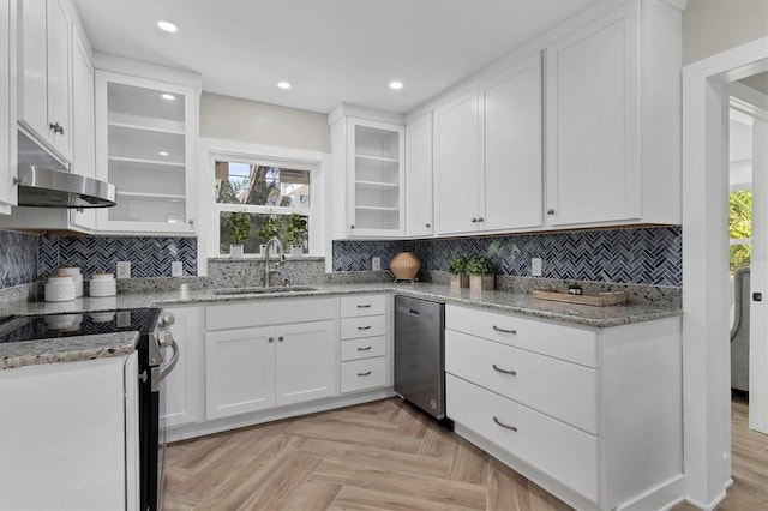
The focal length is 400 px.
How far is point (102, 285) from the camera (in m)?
2.605
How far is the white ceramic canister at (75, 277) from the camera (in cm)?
255.1
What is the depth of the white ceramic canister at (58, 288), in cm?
240.2
